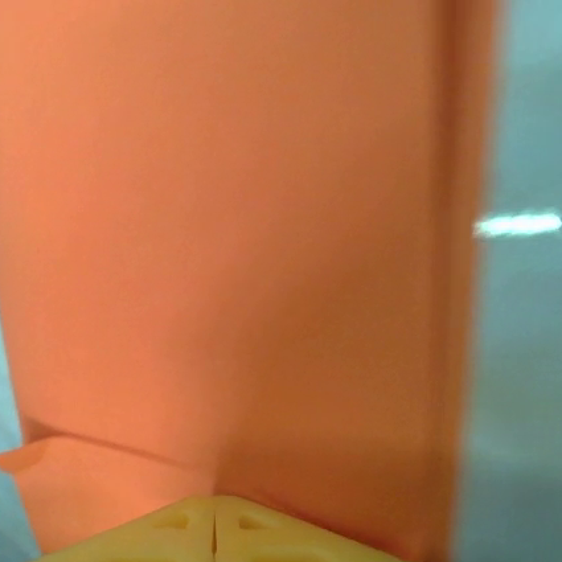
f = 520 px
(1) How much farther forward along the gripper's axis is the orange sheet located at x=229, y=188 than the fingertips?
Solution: 0.8 centimetres
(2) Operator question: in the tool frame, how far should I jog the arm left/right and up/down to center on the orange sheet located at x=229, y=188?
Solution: 0.1 centimetres to the right; 5.7 centimetres up
